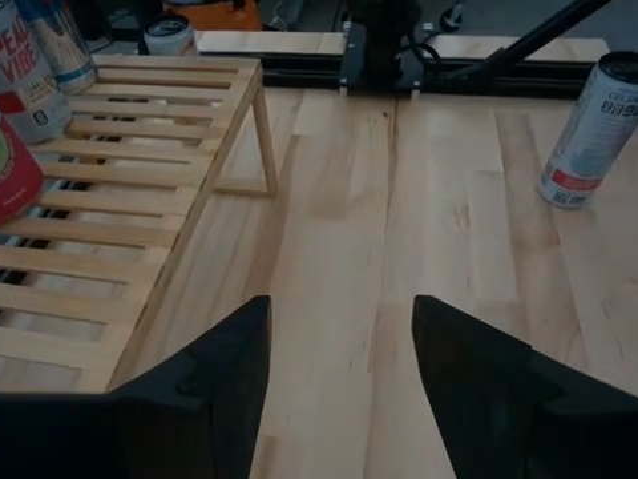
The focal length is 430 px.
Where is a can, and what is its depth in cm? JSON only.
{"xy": [624, 85], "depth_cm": 36.7}
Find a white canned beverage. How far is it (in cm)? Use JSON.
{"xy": [168, 32], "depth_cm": 48.9}
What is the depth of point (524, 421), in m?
0.061
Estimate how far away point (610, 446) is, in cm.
4.6
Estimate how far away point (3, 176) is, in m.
0.268
